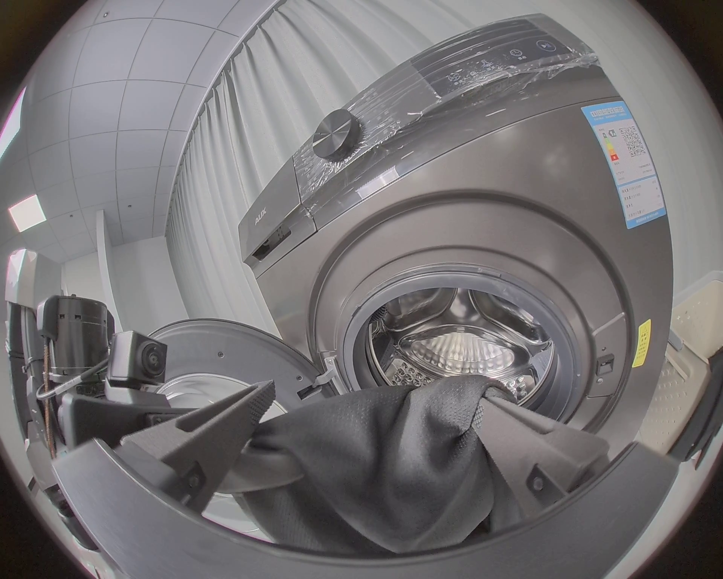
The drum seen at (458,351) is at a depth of 494 mm.
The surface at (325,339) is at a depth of 323 mm.
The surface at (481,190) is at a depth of 141 mm.
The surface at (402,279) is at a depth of 211 mm.
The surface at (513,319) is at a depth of 401 mm.
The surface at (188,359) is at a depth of 232 mm.
